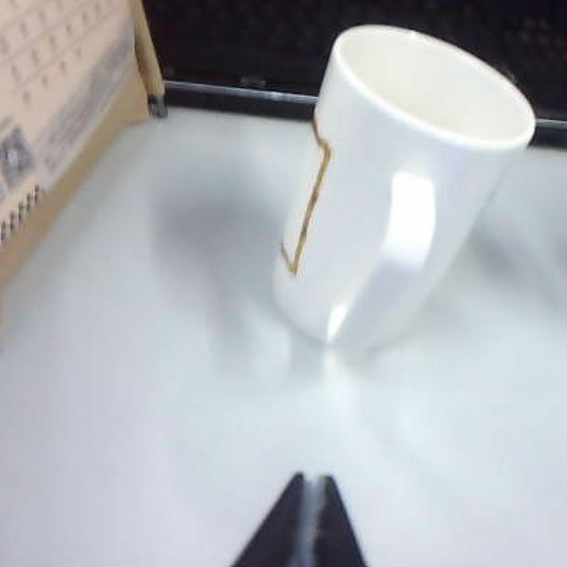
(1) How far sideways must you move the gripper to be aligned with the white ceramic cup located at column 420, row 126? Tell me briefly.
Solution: Close to 2 cm to the right.
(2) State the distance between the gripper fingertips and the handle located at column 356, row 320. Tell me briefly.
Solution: I estimate 15 cm.
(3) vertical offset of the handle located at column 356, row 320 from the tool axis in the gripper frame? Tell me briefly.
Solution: The gripper should go 7 cm down.
